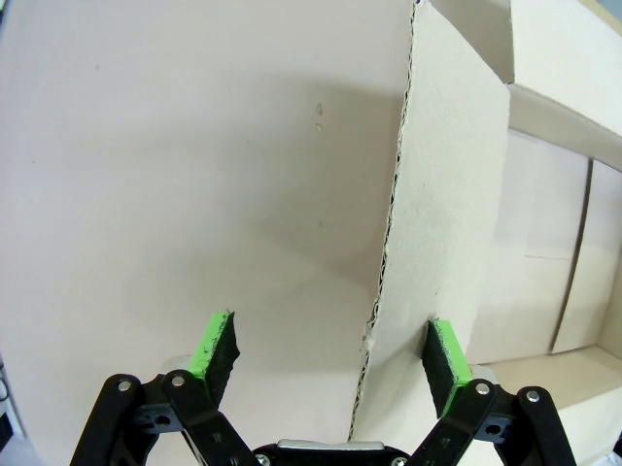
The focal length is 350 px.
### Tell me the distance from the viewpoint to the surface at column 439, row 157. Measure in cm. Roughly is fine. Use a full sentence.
The surface at column 439, row 157 lies at roughly 13 cm from the camera.

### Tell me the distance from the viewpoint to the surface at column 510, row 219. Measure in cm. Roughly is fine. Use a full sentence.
The surface at column 510, row 219 lies at roughly 31 cm from the camera.

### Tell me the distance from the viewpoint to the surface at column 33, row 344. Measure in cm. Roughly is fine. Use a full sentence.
The surface at column 33, row 344 lies at roughly 26 cm from the camera.

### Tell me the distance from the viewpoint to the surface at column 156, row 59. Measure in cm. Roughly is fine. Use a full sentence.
The surface at column 156, row 59 lies at roughly 24 cm from the camera.

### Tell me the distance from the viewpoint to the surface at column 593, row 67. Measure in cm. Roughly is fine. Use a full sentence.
The surface at column 593, row 67 lies at roughly 18 cm from the camera.

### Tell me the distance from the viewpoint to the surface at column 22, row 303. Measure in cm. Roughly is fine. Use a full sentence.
The surface at column 22, row 303 lies at roughly 25 cm from the camera.

